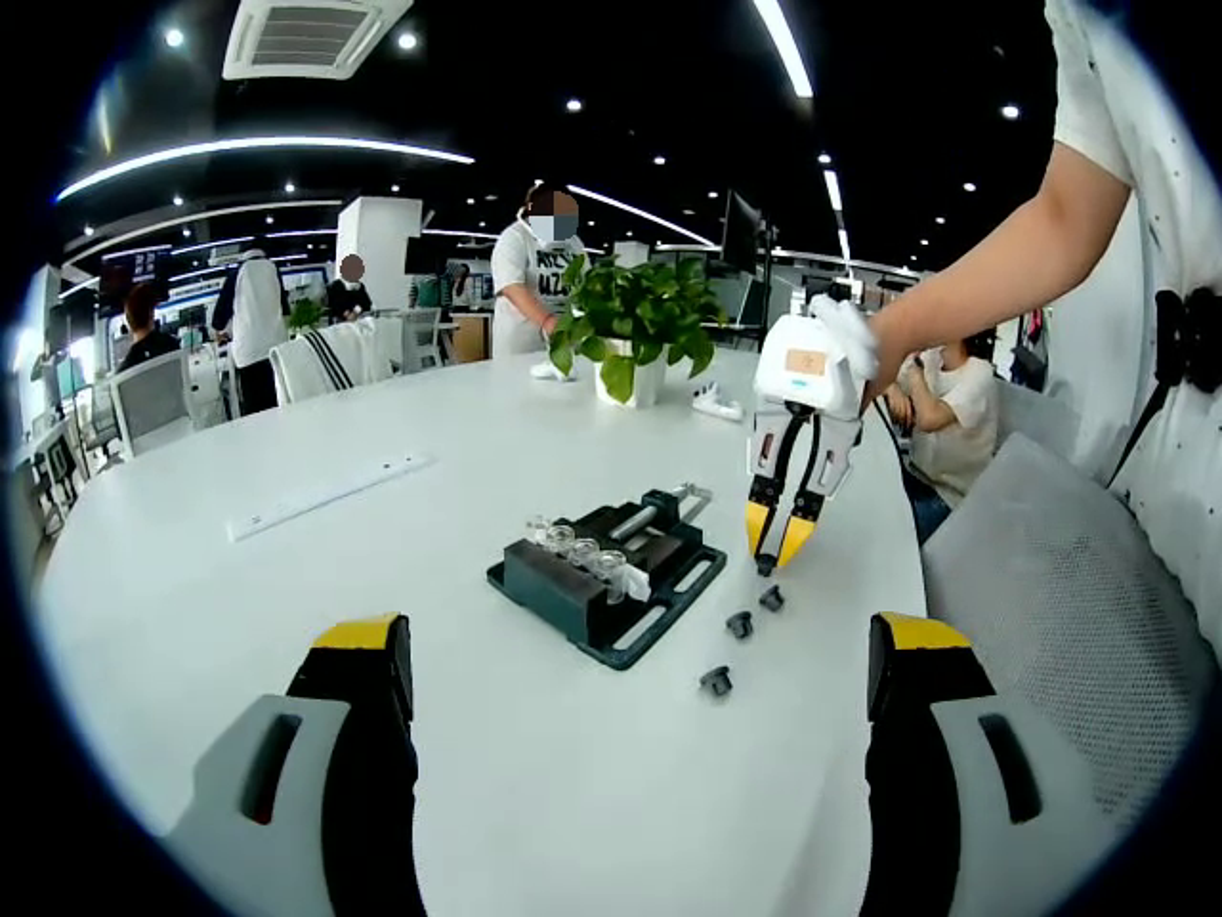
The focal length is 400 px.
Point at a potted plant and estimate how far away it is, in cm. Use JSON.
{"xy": [631, 316], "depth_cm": 70.3}
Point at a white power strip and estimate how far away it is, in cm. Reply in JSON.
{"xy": [379, 472], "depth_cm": 44.5}
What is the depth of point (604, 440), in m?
0.604
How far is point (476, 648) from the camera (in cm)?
22.4
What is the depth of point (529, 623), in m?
0.253
